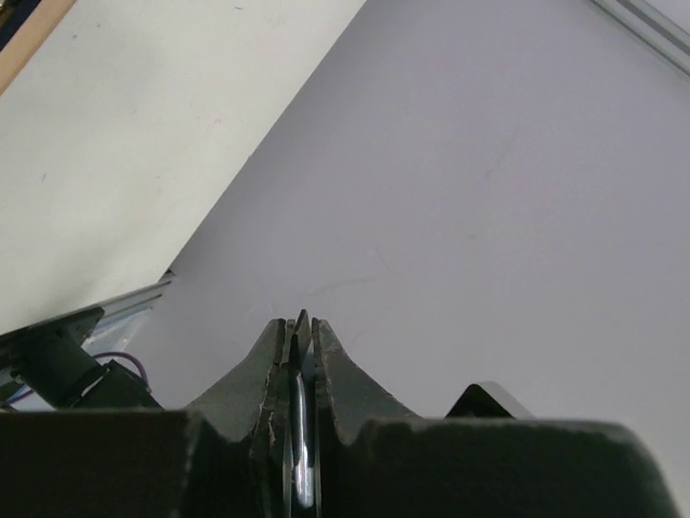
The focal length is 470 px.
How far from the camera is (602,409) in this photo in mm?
719

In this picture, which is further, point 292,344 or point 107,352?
point 107,352

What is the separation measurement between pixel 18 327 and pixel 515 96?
67.4cm

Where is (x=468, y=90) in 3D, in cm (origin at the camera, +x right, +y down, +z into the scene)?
(17.4, -24.0, 68.3)

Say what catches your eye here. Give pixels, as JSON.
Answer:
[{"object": "shaft", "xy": [302, 432]}]

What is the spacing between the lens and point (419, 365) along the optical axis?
0.731m

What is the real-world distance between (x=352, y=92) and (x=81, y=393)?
523mm

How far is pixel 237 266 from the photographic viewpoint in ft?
2.384

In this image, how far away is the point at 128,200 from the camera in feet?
1.415

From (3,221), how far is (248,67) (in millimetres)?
277

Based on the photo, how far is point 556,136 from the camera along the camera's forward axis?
68.1 cm

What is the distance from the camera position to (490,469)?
3.2 centimetres

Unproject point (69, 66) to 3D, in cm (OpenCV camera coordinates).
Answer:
(-15.6, -10.9, 25.2)

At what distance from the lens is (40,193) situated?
30.6 centimetres

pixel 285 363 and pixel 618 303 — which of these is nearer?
pixel 285 363

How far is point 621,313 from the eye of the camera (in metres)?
0.703

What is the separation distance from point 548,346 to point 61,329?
650 millimetres

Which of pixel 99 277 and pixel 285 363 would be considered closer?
pixel 285 363
